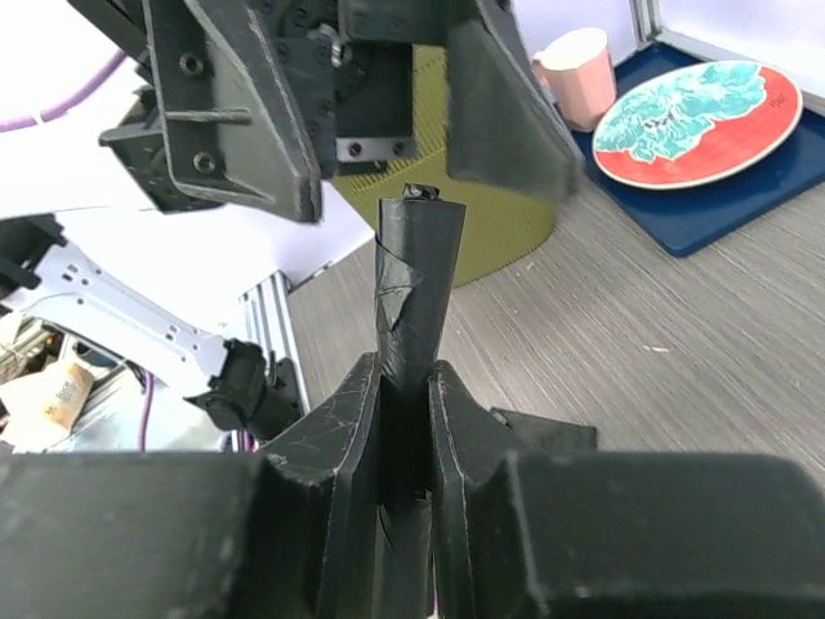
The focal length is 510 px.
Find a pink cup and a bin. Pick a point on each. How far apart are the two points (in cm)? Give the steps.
Pink cup: pixel (574, 71), depth ≈ 62.6 cm
Bin: pixel (509, 213), depth ≈ 57.8 cm
Offset across the image ≈ 20.8 cm
Depth offset = 62.6 - 57.8 = 4.8 cm
Straight-line distance = √(offset across the image² + depth offset²) = √(20.8² + 4.8²) = 21.3 cm
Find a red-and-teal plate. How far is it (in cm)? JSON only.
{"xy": [696, 110], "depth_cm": 61.9}
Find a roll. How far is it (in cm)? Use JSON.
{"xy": [415, 277], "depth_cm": 11.9}
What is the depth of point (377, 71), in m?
0.208
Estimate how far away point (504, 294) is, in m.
0.612
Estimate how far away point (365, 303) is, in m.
0.726
